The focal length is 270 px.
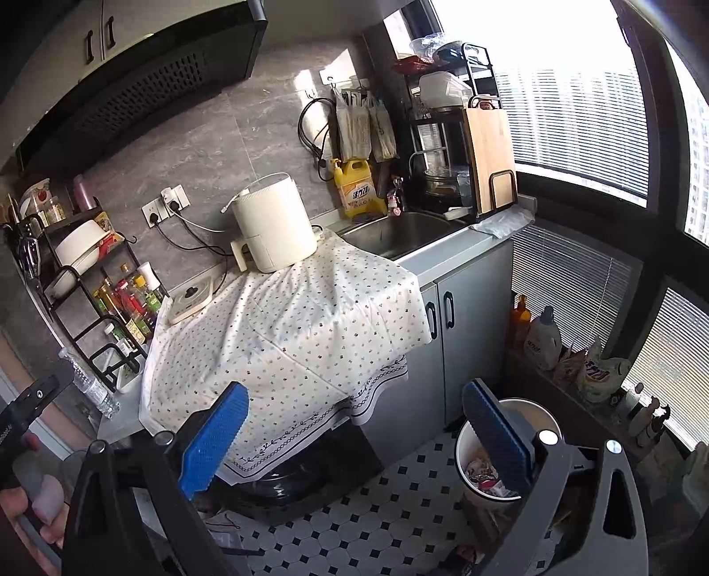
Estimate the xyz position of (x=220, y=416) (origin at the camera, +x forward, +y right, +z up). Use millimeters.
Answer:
(85, -49, -41)

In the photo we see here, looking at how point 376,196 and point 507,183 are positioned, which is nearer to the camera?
point 507,183

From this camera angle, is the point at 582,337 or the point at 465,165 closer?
the point at 582,337

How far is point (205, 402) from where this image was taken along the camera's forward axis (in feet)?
1.58

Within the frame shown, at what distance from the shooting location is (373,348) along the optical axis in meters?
0.60

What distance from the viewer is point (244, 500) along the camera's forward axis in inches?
28.77

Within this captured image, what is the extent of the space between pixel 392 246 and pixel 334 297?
0.51 metres

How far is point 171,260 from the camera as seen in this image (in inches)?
33.27

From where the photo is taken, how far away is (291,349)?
1.723 ft

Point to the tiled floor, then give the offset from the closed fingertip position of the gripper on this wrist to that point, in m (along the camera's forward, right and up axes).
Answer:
(376, 523), offset (0.748, 0.094, -0.894)

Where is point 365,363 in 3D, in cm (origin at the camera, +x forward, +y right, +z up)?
(60.1, 2.5, -13.3)

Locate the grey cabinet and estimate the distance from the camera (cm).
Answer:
[469, 319], 77.8 cm

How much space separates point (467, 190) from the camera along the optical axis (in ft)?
2.34

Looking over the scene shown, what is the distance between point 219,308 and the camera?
2.406ft

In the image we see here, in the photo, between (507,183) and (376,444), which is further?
(376,444)

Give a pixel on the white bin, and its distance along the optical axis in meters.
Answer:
[465,443], 0.514 meters

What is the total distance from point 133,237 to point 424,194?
3.526ft

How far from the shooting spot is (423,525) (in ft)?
2.68

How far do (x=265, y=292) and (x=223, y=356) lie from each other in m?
0.24

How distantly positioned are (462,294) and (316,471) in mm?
750
